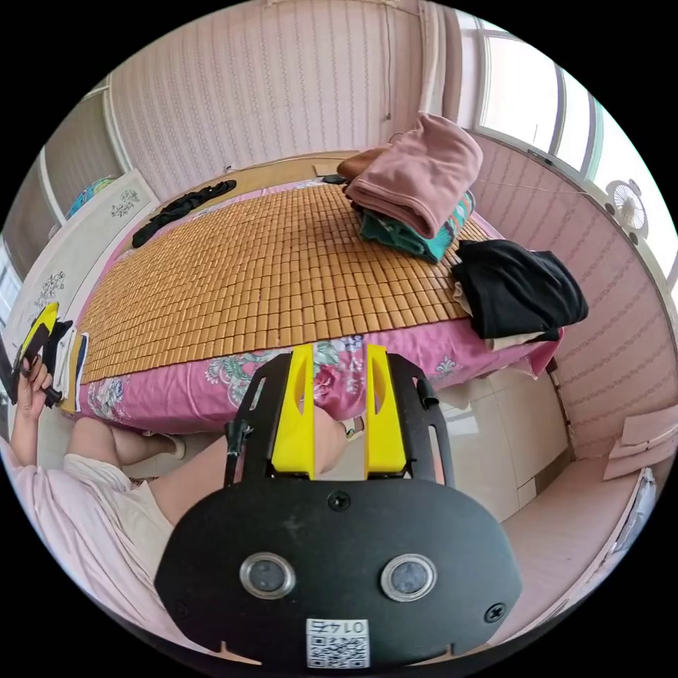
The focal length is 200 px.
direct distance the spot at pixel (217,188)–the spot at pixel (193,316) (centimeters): 113.4
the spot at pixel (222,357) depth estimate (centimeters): 35.7
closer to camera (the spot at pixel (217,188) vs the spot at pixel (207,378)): spot at pixel (207,378)
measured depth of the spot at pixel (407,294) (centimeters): 40.2
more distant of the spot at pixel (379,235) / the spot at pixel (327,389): spot at pixel (379,235)
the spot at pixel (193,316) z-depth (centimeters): 40.8
